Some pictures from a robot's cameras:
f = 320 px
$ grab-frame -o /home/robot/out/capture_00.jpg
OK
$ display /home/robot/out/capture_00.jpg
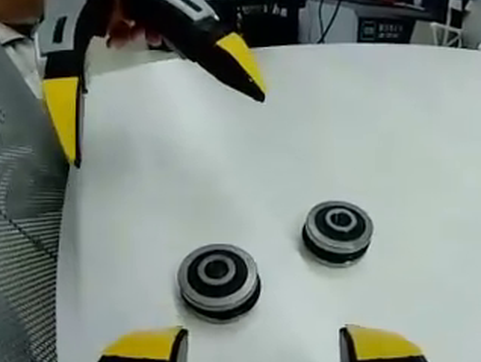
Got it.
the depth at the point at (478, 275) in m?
0.159
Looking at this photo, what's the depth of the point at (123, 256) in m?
0.192
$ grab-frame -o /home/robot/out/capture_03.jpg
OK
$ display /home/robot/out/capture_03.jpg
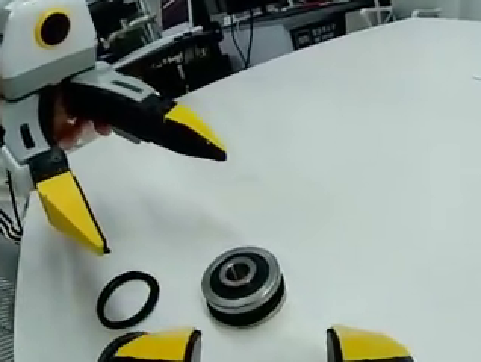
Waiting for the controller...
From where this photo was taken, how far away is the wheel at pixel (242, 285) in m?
0.150
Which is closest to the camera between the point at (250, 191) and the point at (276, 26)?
point at (250, 191)
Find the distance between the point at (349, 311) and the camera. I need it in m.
0.138
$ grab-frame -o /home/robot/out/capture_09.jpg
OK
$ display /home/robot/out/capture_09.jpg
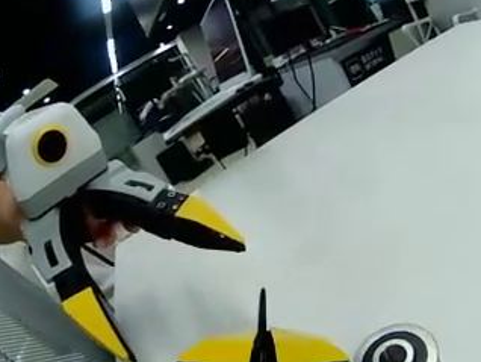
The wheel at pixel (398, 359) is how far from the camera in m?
0.113
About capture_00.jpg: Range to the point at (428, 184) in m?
0.239
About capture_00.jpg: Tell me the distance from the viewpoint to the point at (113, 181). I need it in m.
0.259
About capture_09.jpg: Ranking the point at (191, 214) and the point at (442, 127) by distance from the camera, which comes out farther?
point at (442, 127)
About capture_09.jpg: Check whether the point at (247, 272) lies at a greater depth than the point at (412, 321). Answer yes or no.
yes
